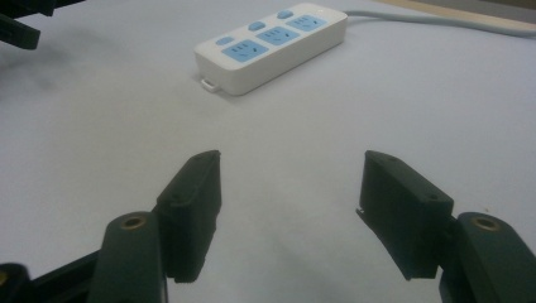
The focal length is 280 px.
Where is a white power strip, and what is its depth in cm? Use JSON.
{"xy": [243, 58], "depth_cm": 24.9}
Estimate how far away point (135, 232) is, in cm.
6.2
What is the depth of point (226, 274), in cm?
14.9
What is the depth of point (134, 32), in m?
0.378
